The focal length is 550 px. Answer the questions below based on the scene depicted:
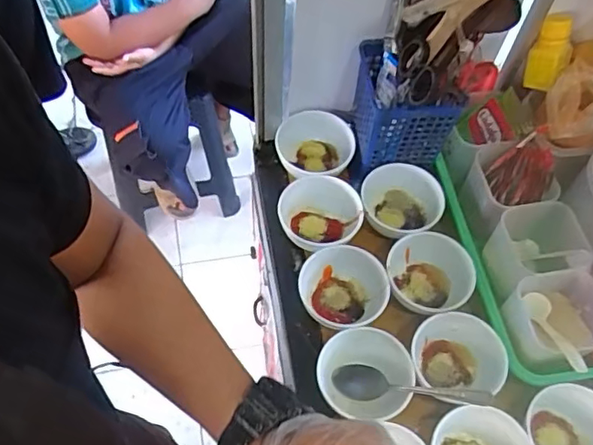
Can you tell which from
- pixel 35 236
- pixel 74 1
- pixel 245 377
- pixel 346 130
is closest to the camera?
pixel 35 236

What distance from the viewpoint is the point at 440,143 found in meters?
0.628

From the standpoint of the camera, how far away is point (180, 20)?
119.5cm

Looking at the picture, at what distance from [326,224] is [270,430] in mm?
313

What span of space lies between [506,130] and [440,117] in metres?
0.109

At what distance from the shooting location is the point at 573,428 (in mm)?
531

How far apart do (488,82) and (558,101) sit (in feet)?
0.271

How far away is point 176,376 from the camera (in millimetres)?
431

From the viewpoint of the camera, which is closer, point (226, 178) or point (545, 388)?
point (545, 388)

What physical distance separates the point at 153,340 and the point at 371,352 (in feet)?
0.741

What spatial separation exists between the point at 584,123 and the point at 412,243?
0.208 m

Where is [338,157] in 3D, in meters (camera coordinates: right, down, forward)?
(0.051, -0.076, 0.682)

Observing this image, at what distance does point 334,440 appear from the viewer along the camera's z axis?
13.62 inches

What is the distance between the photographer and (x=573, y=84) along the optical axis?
1.950 feet

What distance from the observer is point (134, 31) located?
1170 millimetres

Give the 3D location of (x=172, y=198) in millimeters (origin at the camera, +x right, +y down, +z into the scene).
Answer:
(-327, -59, 1464)

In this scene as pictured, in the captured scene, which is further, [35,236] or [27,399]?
[35,236]

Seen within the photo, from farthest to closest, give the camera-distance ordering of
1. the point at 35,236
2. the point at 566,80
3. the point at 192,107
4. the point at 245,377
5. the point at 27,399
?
the point at 192,107 → the point at 566,80 → the point at 245,377 → the point at 35,236 → the point at 27,399

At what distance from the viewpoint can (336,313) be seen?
1.915ft

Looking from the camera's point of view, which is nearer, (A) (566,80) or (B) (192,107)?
(A) (566,80)

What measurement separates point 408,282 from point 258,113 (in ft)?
0.861

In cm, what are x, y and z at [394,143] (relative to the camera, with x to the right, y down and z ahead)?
(10.7, -8.4, 61.7)

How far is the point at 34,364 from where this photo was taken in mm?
241
